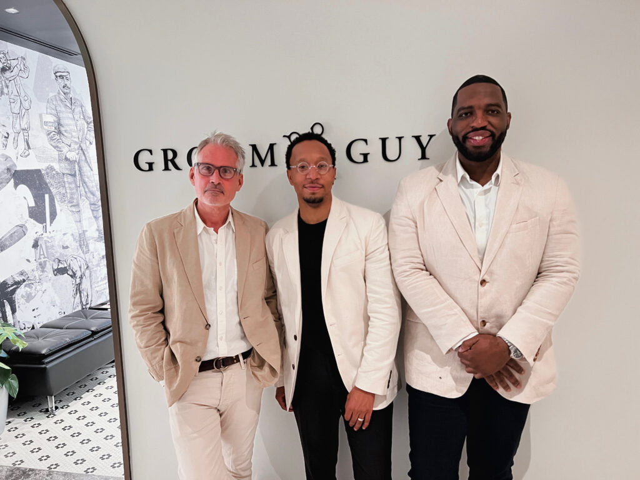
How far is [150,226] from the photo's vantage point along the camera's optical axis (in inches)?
73.6

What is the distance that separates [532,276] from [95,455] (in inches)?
125

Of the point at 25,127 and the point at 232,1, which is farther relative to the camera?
the point at 25,127

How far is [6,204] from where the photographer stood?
4.39m

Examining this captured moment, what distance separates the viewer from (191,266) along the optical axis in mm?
1823

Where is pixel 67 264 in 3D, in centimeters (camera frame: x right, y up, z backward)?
(-299, -29, -515)

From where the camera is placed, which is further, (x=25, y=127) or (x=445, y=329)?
(x=25, y=127)

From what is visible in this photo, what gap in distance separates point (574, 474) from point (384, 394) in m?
1.16

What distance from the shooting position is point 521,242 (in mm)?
1656

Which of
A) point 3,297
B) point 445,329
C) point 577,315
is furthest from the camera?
point 3,297

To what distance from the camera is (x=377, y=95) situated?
2.05m

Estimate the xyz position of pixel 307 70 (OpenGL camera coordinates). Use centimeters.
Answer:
(-6, 82, -210)

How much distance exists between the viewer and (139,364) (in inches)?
97.8

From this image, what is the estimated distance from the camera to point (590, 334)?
2.04 m

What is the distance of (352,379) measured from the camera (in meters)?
1.83

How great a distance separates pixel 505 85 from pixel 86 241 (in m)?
5.19

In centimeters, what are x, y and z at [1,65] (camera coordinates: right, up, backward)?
(-327, 179, -447)

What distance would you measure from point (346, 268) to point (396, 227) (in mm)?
269

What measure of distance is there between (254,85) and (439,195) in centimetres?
109

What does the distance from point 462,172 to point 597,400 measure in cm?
132

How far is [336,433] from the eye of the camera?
1.97m

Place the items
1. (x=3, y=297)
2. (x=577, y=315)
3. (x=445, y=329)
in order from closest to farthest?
(x=445, y=329) < (x=577, y=315) < (x=3, y=297)

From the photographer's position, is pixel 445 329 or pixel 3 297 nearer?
pixel 445 329
